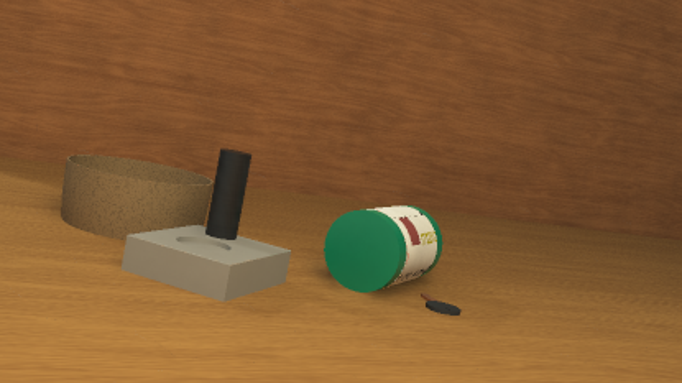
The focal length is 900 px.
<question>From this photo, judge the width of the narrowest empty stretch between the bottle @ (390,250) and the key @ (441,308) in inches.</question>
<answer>0.6</answer>
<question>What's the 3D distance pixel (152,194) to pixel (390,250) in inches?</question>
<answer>7.9</answer>
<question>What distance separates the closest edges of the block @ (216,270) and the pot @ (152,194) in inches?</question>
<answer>1.2</answer>
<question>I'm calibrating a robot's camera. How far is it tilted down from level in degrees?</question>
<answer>6</answer>
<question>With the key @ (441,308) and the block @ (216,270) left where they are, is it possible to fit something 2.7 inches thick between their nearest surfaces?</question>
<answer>Yes</answer>
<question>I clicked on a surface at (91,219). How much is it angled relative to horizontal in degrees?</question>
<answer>83</answer>
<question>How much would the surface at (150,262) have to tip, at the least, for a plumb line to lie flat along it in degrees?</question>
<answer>0</answer>
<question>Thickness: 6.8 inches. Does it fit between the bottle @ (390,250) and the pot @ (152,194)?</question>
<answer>No</answer>
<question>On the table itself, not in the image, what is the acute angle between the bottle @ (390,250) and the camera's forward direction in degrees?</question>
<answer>24</answer>
